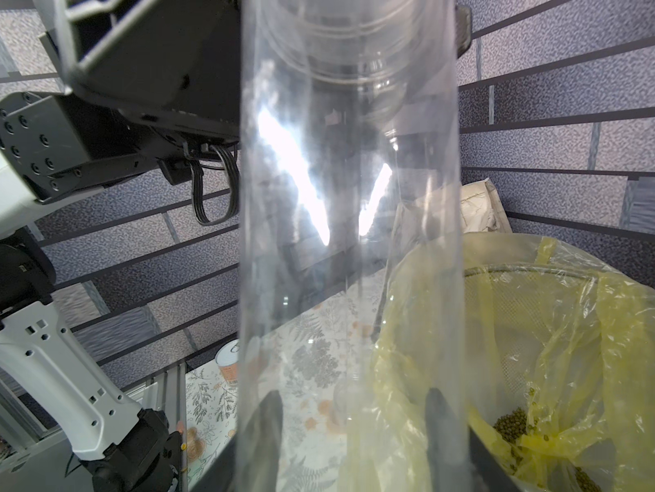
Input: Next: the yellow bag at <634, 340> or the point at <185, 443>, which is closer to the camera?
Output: yellow bag at <634, 340>
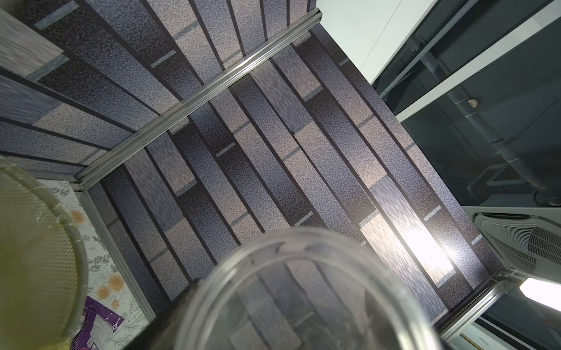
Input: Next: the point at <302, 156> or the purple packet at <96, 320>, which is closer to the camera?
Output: purple packet at <96, 320>
